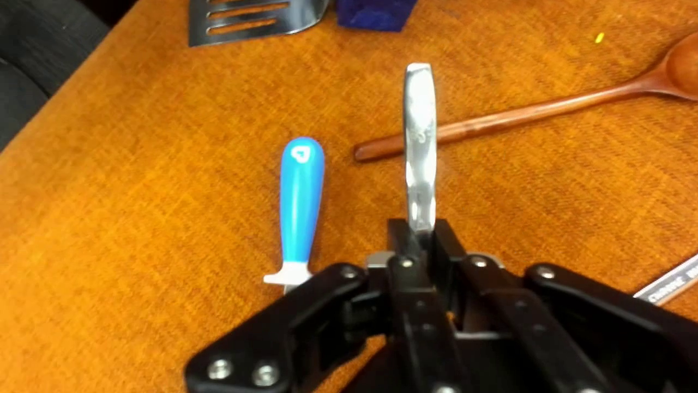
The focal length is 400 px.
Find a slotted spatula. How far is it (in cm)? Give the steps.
Position in the image: (256, 19)
Endpoints: (188, 23), (317, 23)
Size in the image = 317 − 188 = 129 px
Actual size ≈ 8.4 cm
Depth = focal length × actual size ÷ size in the image = 400 × 8.4 ÷ 129 = 26.0 cm
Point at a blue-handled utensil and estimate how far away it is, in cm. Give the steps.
Position in the image: (301, 202)
Endpoints: (279, 212), (318, 218)
Size in the image = √((318 − 279)² + (218 − 212)²) = 39 px
Actual size ≈ 2.1 cm
Depth = focal length × actual size ÷ size in the image = 400 × 2.1 ÷ 39 = 21.5 cm
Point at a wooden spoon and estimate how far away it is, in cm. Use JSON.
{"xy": [513, 117], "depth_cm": 21.9}
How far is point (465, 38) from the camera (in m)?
0.239
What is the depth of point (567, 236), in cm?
21.2
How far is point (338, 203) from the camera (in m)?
0.228
